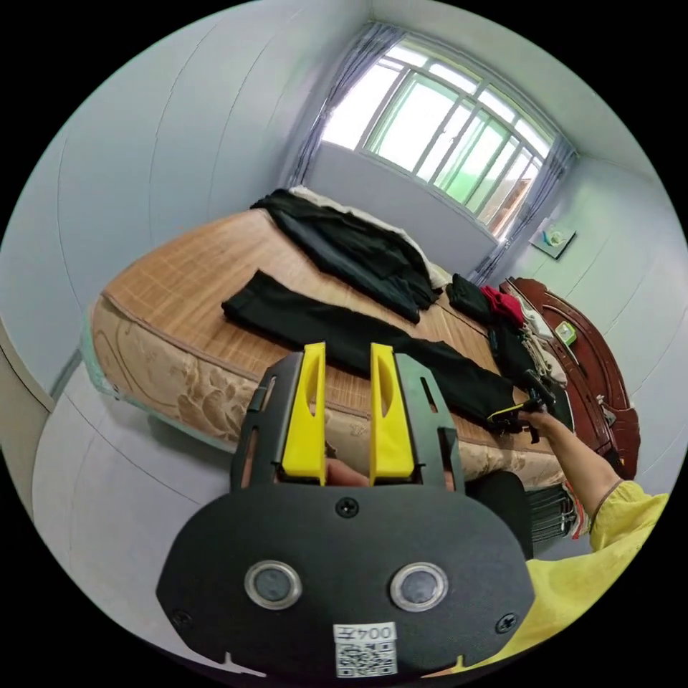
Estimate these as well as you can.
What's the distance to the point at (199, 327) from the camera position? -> 38.8 cm.
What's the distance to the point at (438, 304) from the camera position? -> 114.0 cm.
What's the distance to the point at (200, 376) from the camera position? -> 32.6 cm.
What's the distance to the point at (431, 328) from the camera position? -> 87.7 cm.
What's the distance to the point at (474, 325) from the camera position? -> 120.7 cm.
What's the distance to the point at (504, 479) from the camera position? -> 45.1 cm.
